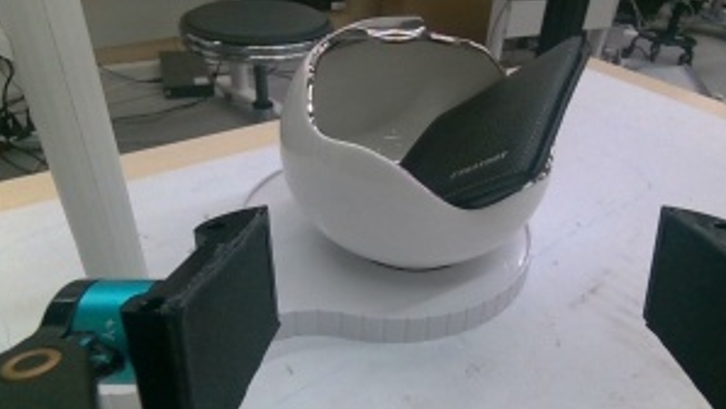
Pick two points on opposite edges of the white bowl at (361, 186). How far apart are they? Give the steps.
True size: about 12.2 cm
Edge pixels: (352, 24), (450, 263)
Size in pixels = sqrt((450 - 352)^2 + (263 - 24)^2) = 258 px
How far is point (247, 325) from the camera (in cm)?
8.8
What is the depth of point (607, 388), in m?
0.238
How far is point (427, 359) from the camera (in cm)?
24.3
